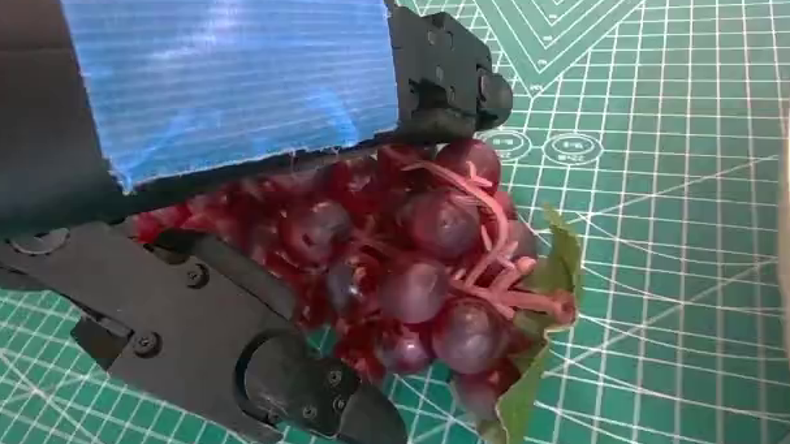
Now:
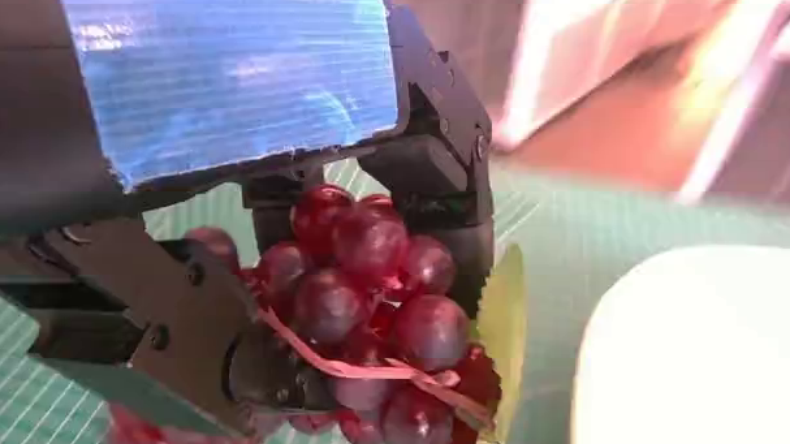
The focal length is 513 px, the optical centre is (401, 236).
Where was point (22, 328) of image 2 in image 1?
hidden
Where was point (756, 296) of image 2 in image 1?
out of view
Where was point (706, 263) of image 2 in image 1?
out of view
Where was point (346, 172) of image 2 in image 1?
out of view
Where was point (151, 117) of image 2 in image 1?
on the gripper
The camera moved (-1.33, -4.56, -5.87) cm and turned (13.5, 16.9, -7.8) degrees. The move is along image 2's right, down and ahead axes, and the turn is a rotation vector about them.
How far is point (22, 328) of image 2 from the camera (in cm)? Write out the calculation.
Same point in image 1: hidden, so can't triangulate
Depth by eye ≈ 25.4 cm
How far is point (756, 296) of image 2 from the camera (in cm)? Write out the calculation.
Same point in image 1: out of view, so can't triangulate
Depth by eye ≈ 25.3 cm
